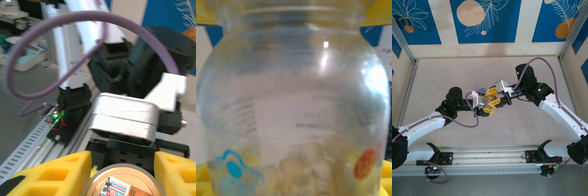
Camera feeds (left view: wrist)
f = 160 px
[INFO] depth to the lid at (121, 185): 75 millimeters
